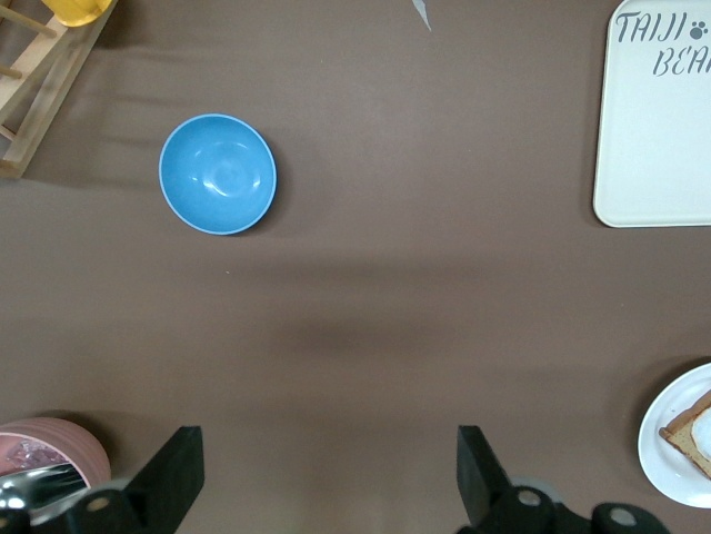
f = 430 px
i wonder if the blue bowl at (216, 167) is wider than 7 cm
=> Yes.
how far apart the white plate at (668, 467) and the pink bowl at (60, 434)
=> Roughly 82.7 cm.
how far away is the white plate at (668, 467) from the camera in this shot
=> Roughly 59.7 cm.
